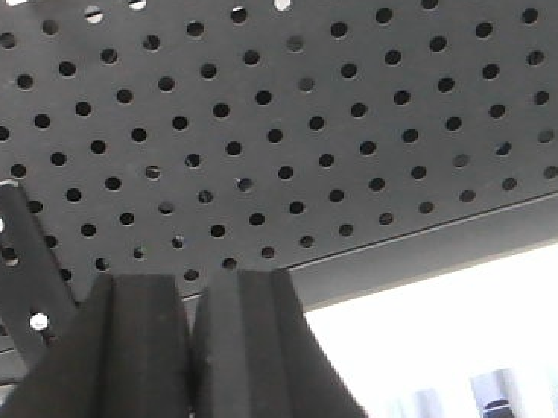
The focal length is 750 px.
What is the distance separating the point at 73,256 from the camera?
0.29 m

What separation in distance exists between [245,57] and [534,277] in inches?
5.74

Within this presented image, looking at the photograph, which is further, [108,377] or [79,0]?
[79,0]

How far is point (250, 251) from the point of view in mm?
302

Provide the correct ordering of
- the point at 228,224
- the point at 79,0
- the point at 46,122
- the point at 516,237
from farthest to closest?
the point at 516,237 > the point at 228,224 > the point at 46,122 > the point at 79,0

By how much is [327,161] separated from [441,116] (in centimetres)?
4.5

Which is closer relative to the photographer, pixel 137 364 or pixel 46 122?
pixel 137 364

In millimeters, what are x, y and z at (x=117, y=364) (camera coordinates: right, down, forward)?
(-19, 18, 90)

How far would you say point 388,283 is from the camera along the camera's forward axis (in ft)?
1.05

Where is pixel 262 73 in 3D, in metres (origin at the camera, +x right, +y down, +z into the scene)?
(-0.006, -0.048, 0.267)

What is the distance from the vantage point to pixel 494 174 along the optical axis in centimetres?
29.8

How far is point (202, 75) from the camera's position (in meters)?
0.27

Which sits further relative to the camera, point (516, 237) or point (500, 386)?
point (500, 386)

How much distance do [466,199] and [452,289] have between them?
38 mm

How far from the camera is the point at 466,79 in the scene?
27.9 centimetres

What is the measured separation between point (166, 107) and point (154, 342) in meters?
0.18

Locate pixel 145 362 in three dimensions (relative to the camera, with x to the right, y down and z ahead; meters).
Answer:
(-0.016, 0.018, 0.090)

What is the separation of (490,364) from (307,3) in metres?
0.16

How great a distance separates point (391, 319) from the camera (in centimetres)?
31.6

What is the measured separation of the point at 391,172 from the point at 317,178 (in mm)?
28

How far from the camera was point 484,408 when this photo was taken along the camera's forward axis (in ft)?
4.34

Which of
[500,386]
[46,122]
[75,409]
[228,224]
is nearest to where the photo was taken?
[75,409]

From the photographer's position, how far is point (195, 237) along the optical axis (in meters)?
0.30
